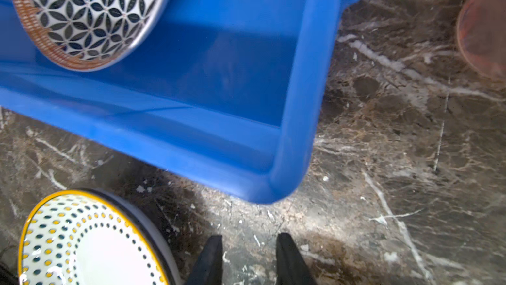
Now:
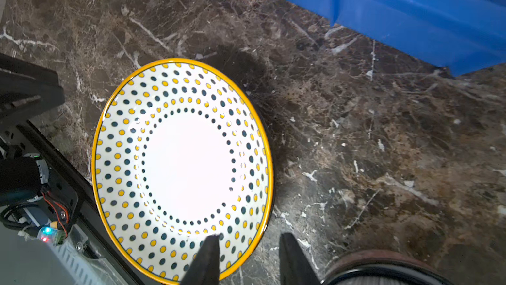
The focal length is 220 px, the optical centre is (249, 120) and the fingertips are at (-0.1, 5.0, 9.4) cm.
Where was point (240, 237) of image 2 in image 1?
out of view
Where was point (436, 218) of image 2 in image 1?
[337, 276]
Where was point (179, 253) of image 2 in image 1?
out of view
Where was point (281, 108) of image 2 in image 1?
[180, 197]
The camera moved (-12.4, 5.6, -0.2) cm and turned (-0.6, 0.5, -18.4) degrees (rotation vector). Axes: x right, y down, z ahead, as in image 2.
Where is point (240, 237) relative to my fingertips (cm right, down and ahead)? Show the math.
Same point in image 1: out of view, so can't triangulate
Depth ≈ 20.8 cm
Right of the camera ≈ -0.9 cm
Down from the camera ≈ 10.3 cm
Offset = (right, down, depth) − fingertips = (-0.9, 10.3, 20.8) − (-0.1, 5.0, 9.4) = (-0.8, 5.3, 11.4) cm
Between the fingers? no
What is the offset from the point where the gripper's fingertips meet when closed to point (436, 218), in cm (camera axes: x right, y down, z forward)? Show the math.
Same point in image 1: (337, 276)
Lens distortion: small
Corrected for the turn = (337, 276) rotated by (0.6, -0.5, 18.4) degrees = (281, 291)
Disparity in x = 281 − 436 = -155 px
Pixels from centre = 281 − 249 = 32 px
Depth = (focal length × move right − pixels from centre × move ahead) / disparity = (220 × (-12.4) − 32 × (-0.2)) / (-155) = (-2728 − (-6.4)) / (-155) = -2721.6 / (-155) = 17.6 cm
Right of the camera ≈ 15.0 cm
Down from the camera ≈ 7.3 cm
Offset = (right, down, depth) − fingertips = (15.0, 7.3, 17.6) − (-0.1, 5.0, 9.4) = (15.1, 2.3, 8.2) cm
Between the fingers? no
